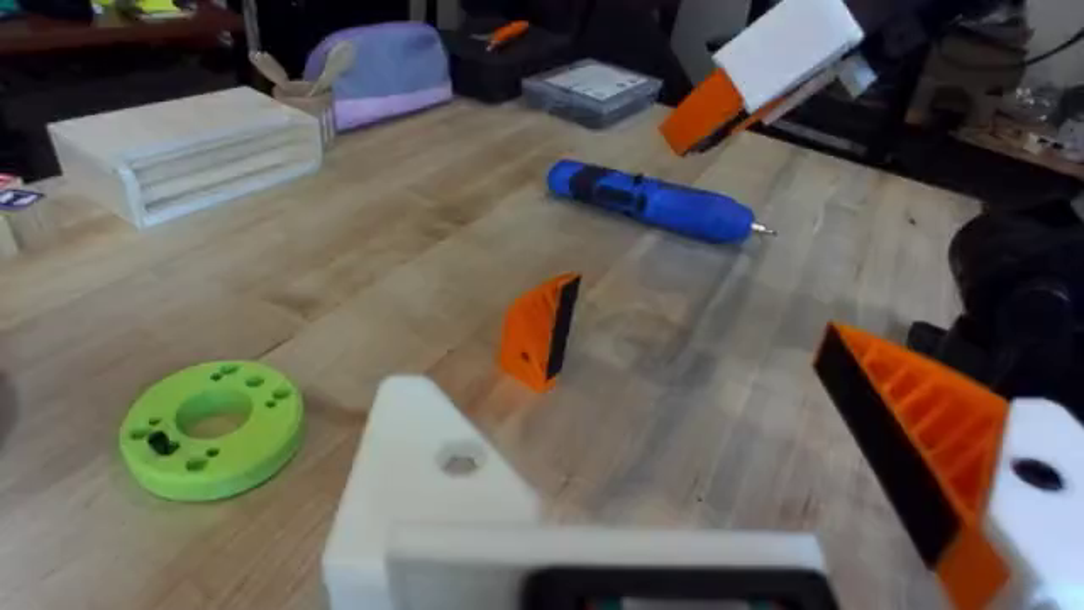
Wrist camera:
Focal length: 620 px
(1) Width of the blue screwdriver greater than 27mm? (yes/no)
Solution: yes
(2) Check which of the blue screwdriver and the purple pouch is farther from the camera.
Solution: Out of the blue screwdriver and the purple pouch, the one further from the camera is the purple pouch.
